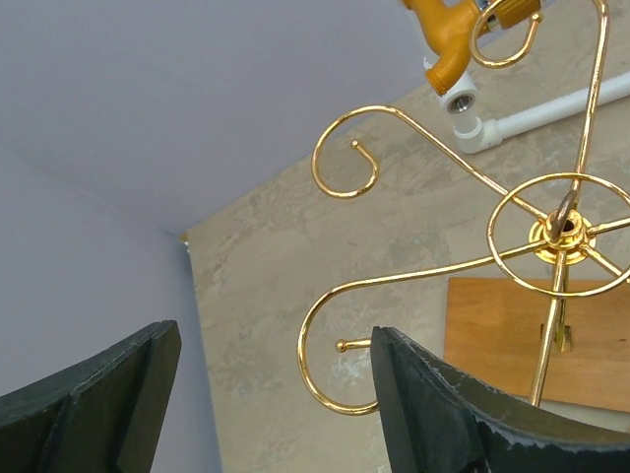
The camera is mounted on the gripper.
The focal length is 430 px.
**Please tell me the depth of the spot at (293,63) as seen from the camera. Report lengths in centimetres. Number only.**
56.6

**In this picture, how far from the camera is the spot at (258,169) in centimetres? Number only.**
70.7

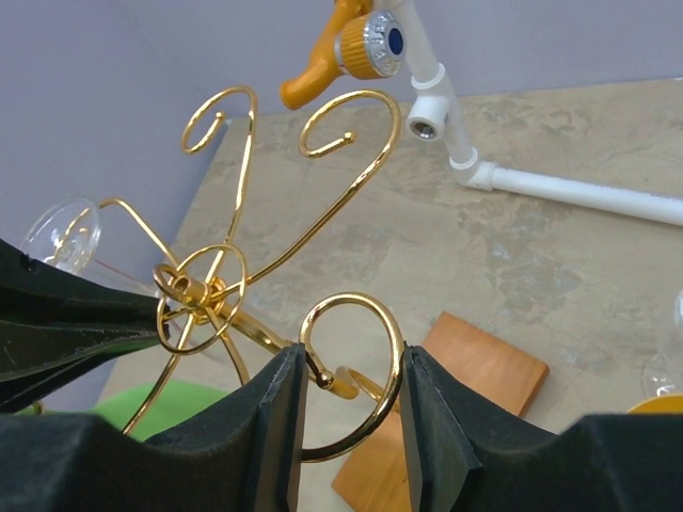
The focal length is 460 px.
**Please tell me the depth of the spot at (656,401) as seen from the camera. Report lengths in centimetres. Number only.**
25.1

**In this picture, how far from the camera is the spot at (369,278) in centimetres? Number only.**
57.2

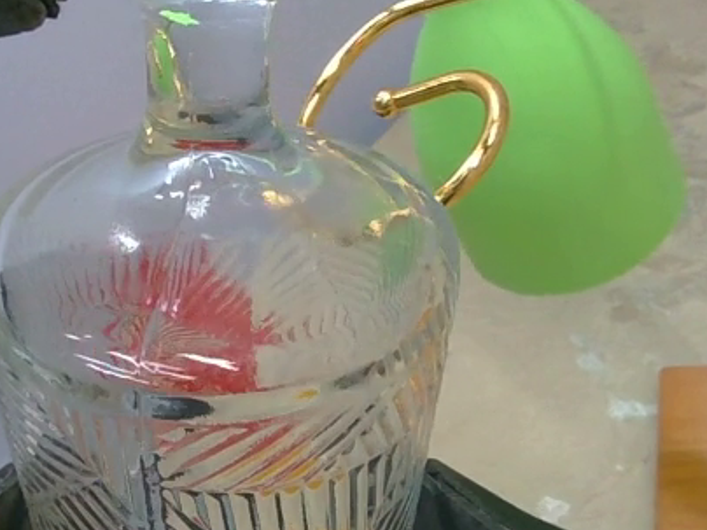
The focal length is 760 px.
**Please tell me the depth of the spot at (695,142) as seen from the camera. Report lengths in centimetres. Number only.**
52.1

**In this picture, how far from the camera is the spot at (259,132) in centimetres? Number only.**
9.6

